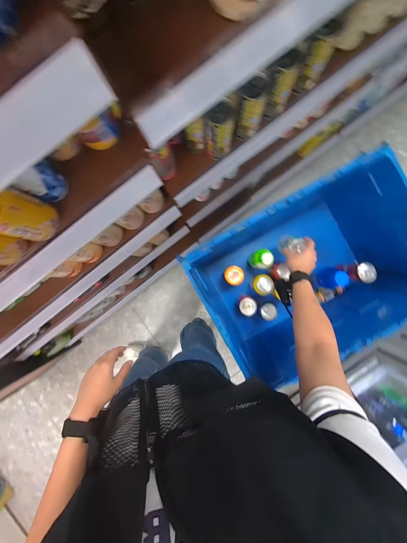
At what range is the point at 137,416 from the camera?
1.198 ft

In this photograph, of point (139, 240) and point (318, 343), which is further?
point (139, 240)

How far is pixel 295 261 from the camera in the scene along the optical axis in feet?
1.887

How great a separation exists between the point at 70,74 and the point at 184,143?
41.6 cm

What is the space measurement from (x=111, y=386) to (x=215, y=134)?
1.788 feet

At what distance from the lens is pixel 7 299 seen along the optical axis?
38.9cm

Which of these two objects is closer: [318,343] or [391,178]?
[318,343]

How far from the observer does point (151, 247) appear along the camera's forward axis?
850 millimetres

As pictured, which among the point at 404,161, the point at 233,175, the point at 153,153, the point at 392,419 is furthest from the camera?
the point at 404,161

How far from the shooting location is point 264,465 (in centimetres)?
20.3

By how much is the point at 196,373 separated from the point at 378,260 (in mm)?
673

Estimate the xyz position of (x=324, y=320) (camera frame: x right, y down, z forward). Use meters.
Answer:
(0.236, 0.095, 0.437)

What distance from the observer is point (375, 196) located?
2.116 ft

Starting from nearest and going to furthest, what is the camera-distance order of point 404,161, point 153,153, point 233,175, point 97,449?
point 97,449 → point 153,153 → point 233,175 → point 404,161

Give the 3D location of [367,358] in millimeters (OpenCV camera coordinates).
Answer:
(809, 432, 1114)

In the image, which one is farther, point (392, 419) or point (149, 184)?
point (392, 419)

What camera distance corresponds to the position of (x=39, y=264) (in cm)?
37.6

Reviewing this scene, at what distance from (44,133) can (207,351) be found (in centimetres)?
58.1

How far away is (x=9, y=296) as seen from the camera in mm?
386

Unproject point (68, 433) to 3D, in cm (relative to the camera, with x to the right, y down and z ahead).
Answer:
(-22.7, 27.2, 38.0)

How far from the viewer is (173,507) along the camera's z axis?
0.654 feet

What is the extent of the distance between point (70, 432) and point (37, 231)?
334 mm

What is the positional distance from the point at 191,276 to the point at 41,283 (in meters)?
0.417
